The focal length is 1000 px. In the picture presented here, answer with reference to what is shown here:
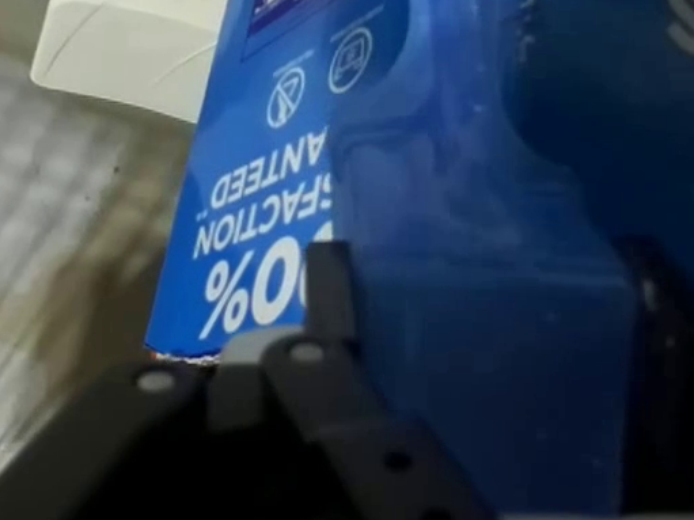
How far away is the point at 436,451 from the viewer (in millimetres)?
100

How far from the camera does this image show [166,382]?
118mm

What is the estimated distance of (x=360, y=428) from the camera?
0.340 ft

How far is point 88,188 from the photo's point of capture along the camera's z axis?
72.6 cm

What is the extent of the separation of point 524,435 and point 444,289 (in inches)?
1.02

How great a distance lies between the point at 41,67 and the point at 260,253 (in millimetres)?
270

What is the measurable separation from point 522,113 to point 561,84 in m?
0.014

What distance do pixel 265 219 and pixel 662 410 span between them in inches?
5.45

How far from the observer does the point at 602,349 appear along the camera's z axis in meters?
0.160

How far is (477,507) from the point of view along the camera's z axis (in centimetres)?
9.3

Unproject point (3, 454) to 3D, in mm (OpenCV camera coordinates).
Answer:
(-226, 127, 657)

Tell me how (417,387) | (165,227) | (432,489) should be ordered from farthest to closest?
(165,227) → (417,387) → (432,489)

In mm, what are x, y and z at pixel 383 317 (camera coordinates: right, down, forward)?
(6, 9, 156)

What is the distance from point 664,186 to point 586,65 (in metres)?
0.032

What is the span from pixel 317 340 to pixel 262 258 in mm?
133

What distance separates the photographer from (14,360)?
67.3 cm

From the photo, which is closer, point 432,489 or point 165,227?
point 432,489

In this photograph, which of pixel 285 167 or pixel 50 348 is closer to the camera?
pixel 285 167

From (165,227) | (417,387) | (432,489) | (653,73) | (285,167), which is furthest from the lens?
(165,227)

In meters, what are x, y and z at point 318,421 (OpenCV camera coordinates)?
(-0.003, 0.017, 0.107)

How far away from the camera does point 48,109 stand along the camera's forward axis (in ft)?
2.406

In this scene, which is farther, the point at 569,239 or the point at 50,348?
the point at 50,348

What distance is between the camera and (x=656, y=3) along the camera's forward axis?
233 millimetres
